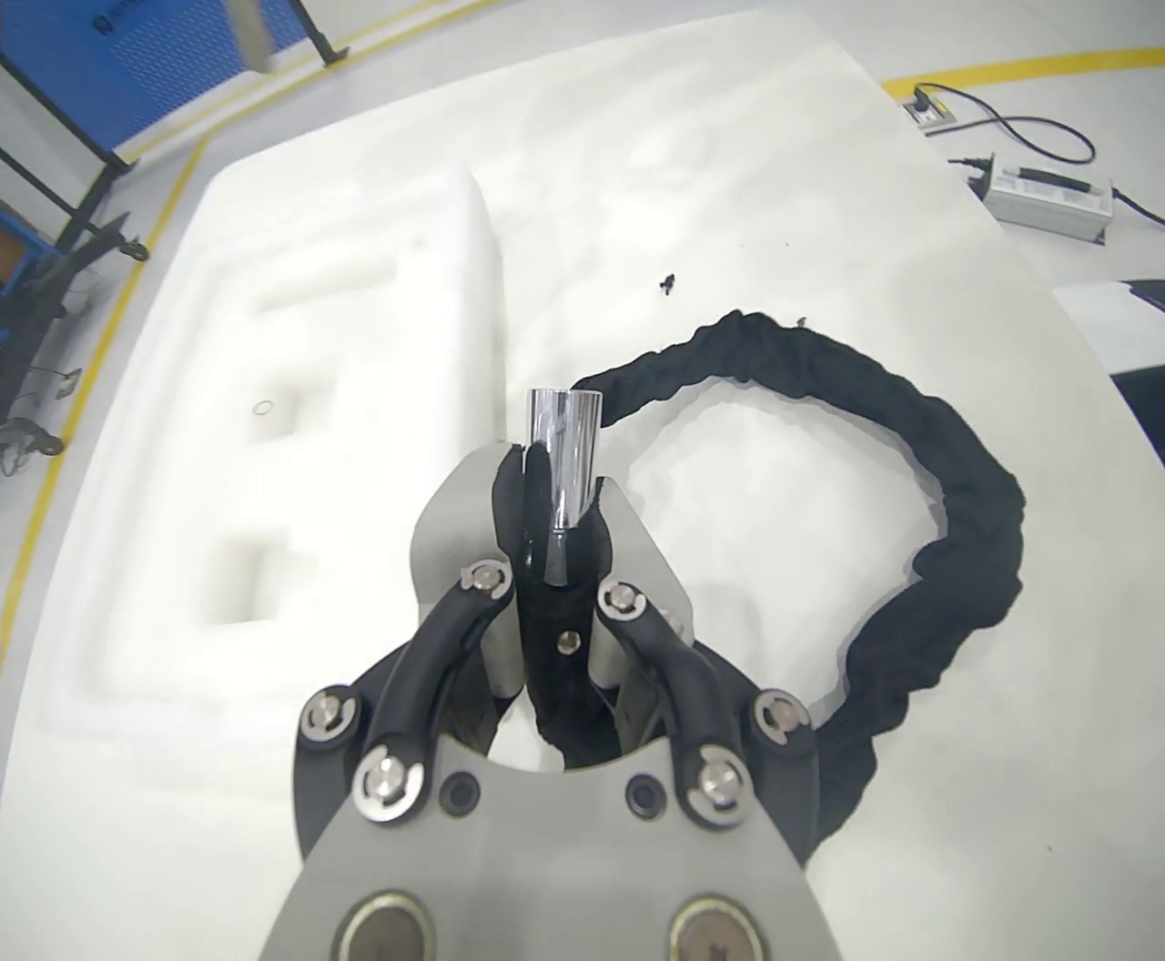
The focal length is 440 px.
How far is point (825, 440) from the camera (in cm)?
18.9
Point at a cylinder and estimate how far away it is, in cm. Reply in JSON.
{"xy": [564, 419], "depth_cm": 10.7}
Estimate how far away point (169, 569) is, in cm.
19.6
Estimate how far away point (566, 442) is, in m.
0.107
